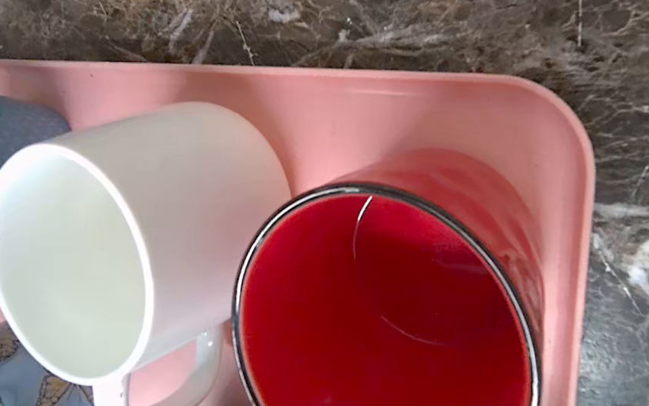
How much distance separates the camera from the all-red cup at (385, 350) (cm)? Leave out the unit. 21.5
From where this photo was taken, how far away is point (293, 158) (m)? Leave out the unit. 0.239
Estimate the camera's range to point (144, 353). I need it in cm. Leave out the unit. 18.3
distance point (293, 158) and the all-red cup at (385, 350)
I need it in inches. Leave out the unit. 3.4
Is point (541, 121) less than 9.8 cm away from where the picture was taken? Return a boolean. False
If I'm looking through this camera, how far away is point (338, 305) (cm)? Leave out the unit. 20.9
